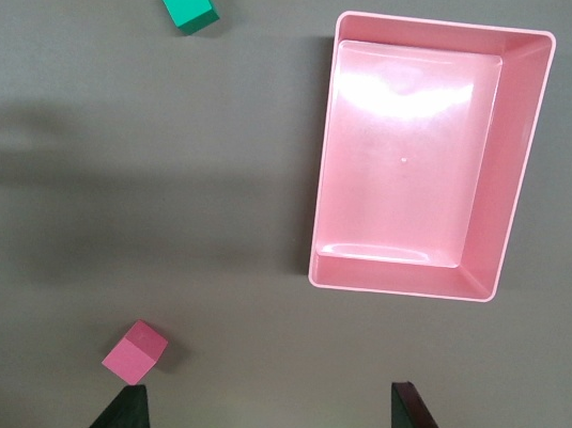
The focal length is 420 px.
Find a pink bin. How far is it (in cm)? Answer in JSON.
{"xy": [431, 119], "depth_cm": 56.5}
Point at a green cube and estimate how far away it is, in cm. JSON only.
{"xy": [191, 10], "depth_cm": 48.7}
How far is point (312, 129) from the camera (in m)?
0.571
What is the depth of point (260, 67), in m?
0.549
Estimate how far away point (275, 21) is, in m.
0.533
